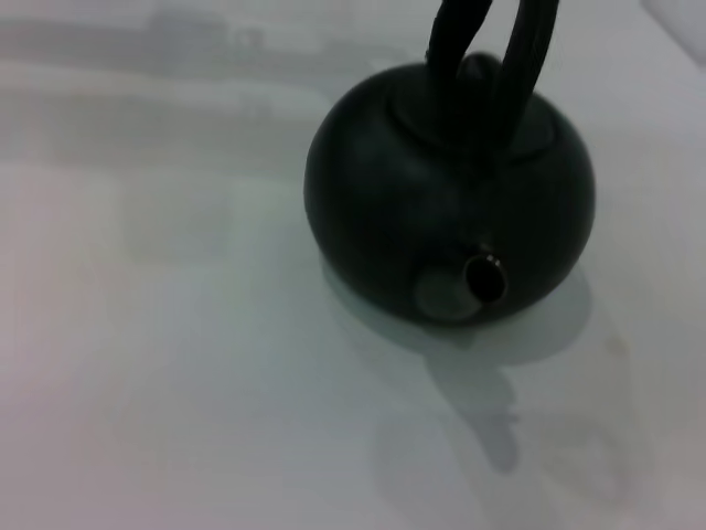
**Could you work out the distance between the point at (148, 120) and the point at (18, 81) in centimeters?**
8.1 centimeters

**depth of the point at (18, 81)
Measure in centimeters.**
38.8 centimeters

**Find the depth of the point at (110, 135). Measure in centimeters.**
36.5 centimeters

